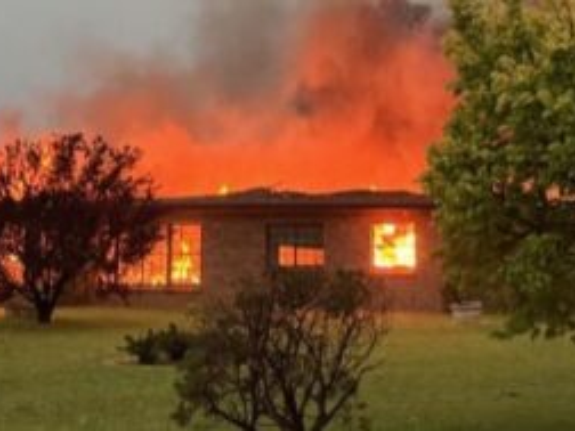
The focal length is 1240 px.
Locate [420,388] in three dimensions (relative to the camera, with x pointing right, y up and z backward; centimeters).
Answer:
(151, -196, -1400)

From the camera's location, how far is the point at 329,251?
3160 cm

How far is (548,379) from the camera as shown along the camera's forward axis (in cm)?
1517

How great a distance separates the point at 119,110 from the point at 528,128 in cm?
3806

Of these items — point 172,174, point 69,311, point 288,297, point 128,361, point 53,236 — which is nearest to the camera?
point 288,297

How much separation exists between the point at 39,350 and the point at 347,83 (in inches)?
1050

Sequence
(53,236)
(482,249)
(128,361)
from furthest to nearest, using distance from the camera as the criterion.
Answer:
(53,236) → (128,361) → (482,249)

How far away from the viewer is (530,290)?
29.7 feet

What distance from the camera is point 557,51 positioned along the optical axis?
27.7ft

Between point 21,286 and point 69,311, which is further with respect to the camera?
point 69,311

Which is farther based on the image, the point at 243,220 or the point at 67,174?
the point at 243,220

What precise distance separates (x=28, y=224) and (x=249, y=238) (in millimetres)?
8279

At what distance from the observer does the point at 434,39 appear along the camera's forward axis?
44.0 meters

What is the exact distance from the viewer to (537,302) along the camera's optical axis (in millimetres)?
9600

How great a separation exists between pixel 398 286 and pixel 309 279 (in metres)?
23.2

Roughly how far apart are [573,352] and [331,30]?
1125 inches

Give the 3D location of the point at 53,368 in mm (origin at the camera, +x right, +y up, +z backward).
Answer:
(-3074, -2008, -16160)

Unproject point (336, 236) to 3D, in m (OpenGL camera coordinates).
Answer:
(1.25, -0.52, -31.59)

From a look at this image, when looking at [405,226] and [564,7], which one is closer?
[564,7]

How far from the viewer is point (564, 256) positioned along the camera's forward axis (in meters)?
9.35

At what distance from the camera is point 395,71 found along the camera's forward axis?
4405 centimetres

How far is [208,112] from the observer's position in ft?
147

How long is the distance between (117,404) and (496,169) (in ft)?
16.6
